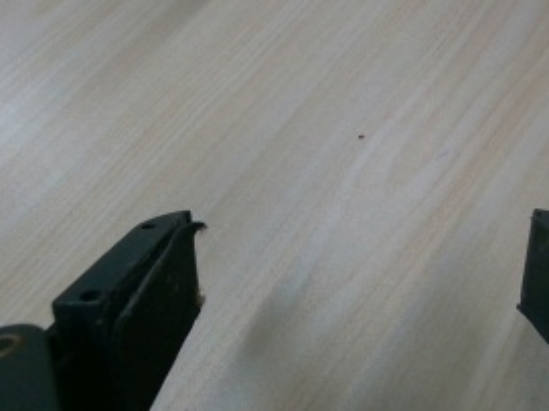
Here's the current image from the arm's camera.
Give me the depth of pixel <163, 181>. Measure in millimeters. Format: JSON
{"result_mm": 153}
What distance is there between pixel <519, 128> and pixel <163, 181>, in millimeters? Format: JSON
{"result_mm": 118}
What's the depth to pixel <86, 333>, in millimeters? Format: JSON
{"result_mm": 66}
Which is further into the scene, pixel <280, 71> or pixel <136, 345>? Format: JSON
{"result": "pixel <280, 71>"}
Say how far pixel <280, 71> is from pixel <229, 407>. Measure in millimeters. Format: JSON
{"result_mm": 114}
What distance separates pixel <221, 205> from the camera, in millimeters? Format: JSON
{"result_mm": 144}
